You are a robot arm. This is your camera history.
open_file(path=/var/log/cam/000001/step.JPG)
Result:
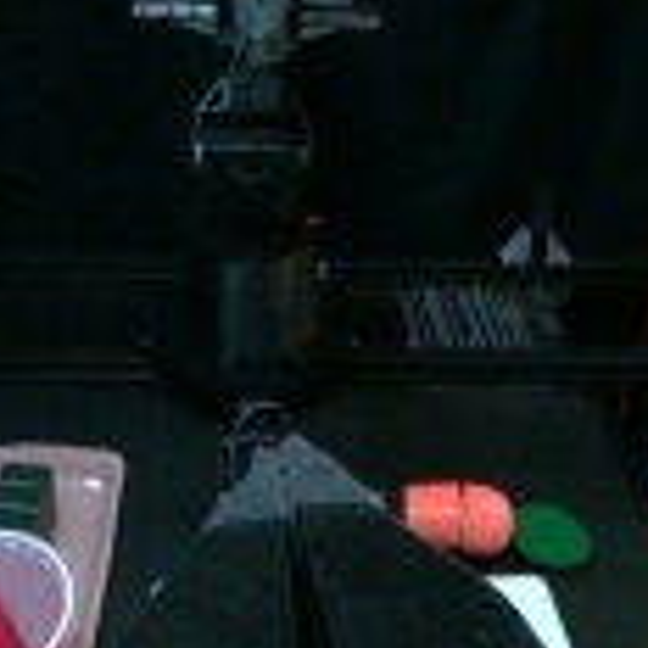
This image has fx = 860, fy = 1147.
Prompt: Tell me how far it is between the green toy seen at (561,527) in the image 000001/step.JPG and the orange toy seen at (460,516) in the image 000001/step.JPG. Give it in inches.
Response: 3.3 in

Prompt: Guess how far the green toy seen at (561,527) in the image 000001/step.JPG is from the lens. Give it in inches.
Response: 24.3 in

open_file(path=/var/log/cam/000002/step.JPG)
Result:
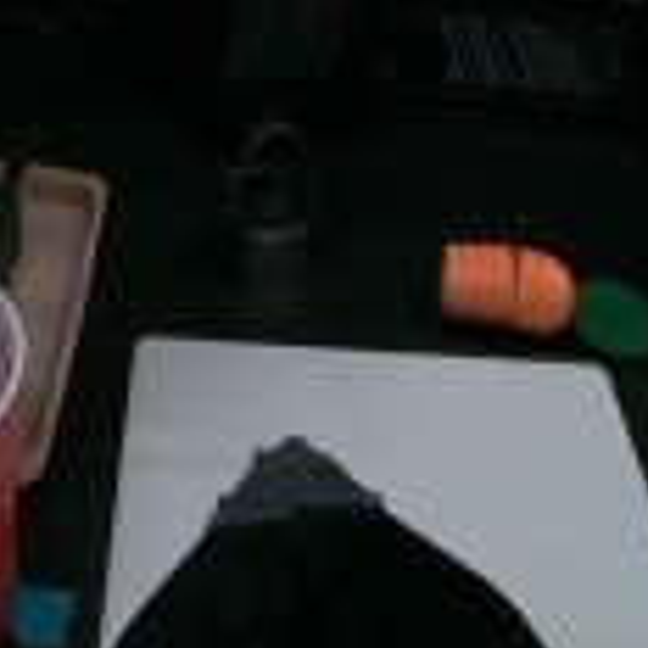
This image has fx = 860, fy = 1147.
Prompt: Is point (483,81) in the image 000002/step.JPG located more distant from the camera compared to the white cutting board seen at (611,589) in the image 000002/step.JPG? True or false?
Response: True

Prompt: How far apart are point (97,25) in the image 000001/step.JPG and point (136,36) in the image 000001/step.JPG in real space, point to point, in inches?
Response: 1.5 in

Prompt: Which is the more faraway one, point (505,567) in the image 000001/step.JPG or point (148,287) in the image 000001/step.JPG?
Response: Point (148,287) in the image 000001/step.JPG

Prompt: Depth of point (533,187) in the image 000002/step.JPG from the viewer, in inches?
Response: 24.0 in

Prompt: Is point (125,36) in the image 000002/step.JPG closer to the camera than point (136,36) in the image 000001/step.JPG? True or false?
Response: True

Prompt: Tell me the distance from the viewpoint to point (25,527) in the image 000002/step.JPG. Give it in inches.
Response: 15.2 in

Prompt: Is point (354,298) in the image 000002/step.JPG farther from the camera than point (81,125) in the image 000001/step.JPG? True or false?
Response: False

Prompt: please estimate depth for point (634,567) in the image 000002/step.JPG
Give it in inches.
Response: 16.1 in

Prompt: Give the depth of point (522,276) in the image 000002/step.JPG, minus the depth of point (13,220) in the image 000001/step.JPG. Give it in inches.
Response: -16.1 in

